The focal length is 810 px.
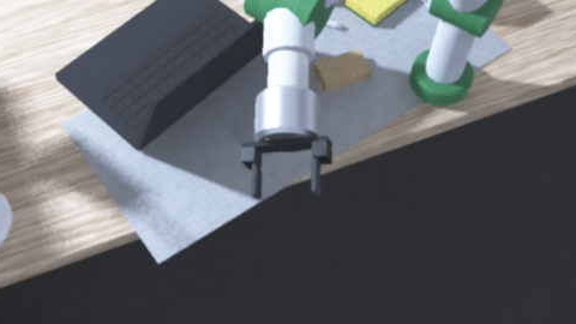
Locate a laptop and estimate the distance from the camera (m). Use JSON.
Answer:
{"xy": [160, 59], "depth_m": 1.304}

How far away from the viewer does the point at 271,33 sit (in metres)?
0.89

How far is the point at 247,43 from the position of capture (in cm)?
119.1

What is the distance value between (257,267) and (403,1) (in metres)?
0.74

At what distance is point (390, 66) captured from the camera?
133.8 centimetres

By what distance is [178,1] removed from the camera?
54.09 inches

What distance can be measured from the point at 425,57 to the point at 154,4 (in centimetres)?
45.9

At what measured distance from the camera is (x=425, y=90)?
1280mm

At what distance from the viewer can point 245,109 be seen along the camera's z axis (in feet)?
4.19

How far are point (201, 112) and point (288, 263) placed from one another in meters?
0.69

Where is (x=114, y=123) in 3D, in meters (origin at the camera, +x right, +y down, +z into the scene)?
(-0.267, -0.060, 1.234)

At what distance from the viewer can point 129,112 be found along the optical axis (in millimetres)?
1245

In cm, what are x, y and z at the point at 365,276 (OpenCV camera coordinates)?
(17.3, 25.9, 186.5)

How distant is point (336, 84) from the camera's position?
129.6 centimetres

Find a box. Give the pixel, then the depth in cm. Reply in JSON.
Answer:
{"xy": [342, 70], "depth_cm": 130.1}
